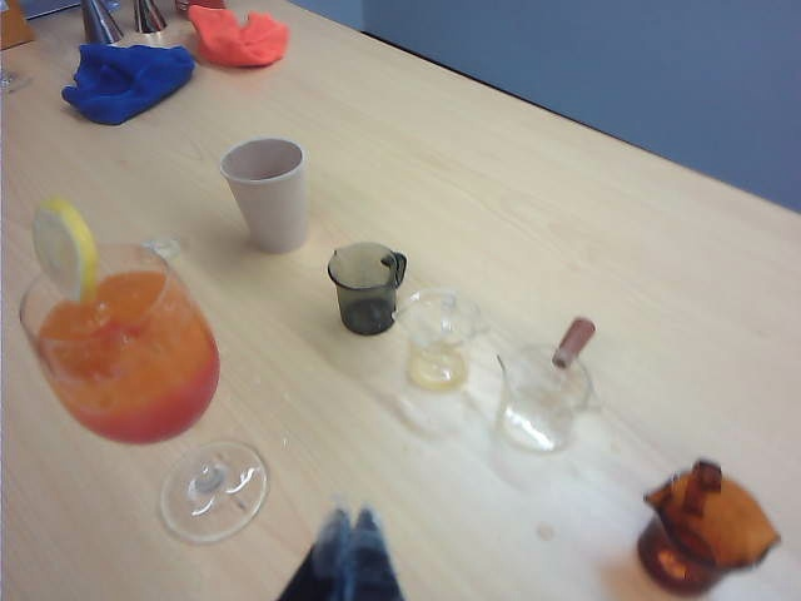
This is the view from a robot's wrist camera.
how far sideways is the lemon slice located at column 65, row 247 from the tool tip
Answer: Left 0.147 meters
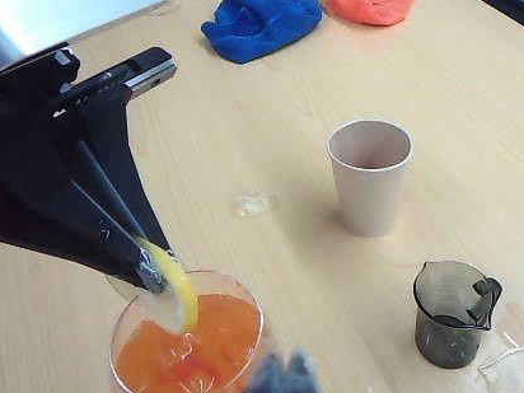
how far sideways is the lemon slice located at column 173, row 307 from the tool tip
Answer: Left 0.065 meters
